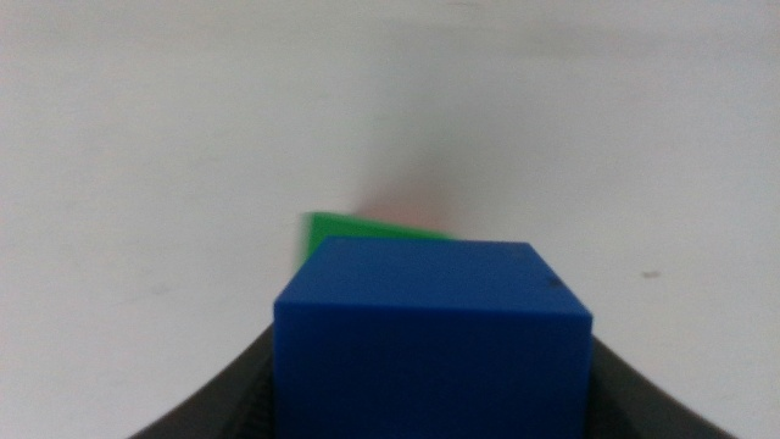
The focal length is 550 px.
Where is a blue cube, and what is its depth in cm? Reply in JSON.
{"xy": [434, 329], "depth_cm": 9.1}
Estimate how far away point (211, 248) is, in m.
0.277
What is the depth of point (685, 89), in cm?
27.7
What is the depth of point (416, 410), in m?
0.093
